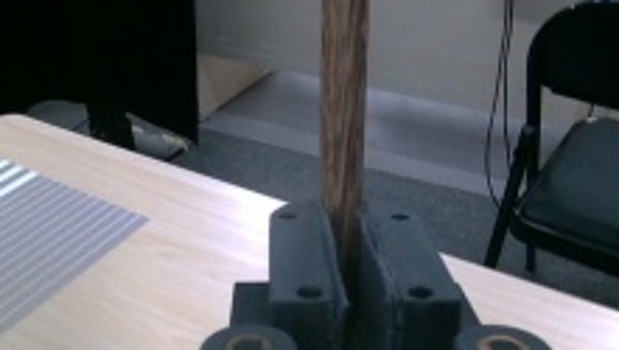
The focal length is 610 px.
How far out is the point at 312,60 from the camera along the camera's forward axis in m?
1.749

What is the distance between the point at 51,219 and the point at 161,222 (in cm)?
10.1

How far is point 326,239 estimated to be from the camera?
95mm

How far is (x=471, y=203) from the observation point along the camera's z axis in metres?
1.650

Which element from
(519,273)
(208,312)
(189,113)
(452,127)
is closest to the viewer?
(208,312)

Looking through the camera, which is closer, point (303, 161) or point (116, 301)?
point (116, 301)

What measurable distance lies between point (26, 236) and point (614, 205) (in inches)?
32.03

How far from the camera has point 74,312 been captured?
0.439 metres

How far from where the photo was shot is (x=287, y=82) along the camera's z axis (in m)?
2.309

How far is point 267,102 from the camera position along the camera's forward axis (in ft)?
7.135

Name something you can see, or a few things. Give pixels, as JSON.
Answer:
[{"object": "chopstick", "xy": [343, 32]}]

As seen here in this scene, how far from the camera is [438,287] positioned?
0.253ft

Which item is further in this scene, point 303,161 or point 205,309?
point 303,161

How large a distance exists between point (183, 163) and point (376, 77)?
64.5 cm

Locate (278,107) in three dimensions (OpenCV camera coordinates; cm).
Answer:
(-11.1, -23.3, 214.6)

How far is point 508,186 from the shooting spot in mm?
991

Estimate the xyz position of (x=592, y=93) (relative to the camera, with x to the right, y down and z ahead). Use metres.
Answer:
(0.370, -0.106, 0.819)

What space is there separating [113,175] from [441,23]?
110.7cm
